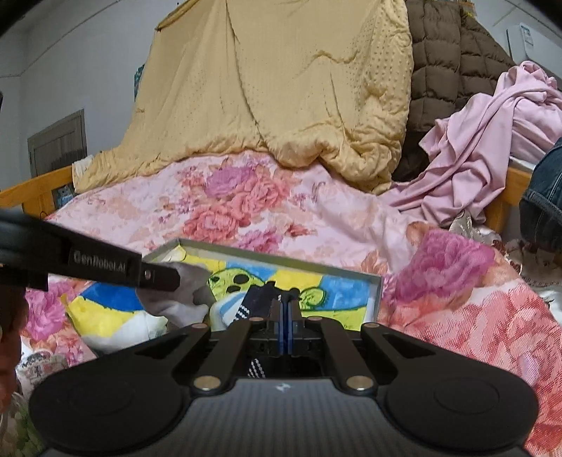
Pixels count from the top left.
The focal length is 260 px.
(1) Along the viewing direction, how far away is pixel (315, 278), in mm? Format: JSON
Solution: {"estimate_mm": 344}
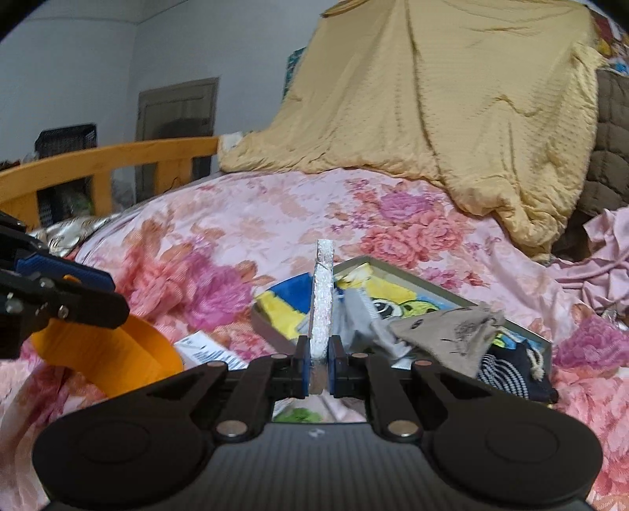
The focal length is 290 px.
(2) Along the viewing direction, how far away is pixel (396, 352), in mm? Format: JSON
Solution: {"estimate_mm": 253}
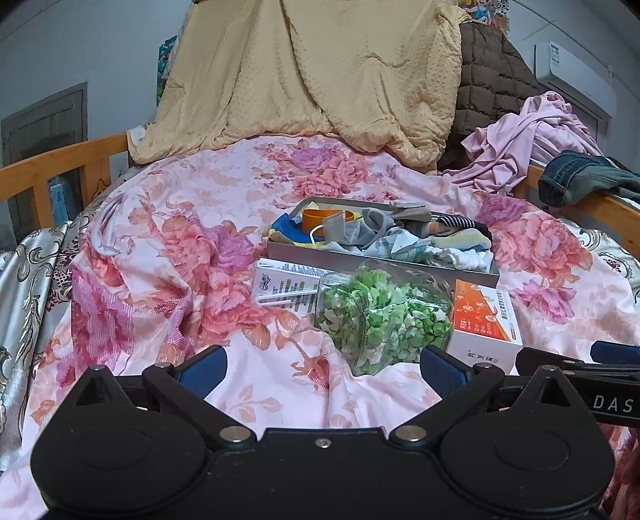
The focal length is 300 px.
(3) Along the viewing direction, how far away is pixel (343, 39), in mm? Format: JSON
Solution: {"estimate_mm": 955}
